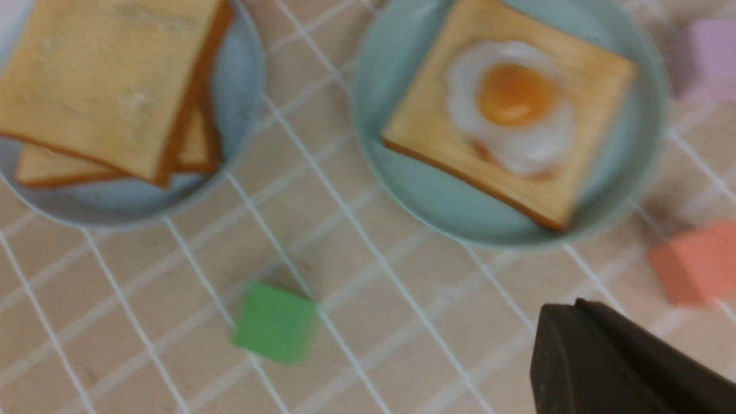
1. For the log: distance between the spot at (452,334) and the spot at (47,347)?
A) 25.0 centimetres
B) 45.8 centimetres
A)
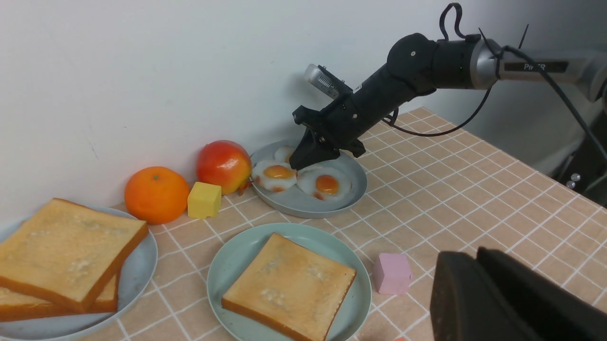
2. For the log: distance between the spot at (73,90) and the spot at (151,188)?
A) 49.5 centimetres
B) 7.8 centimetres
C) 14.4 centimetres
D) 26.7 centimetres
C)
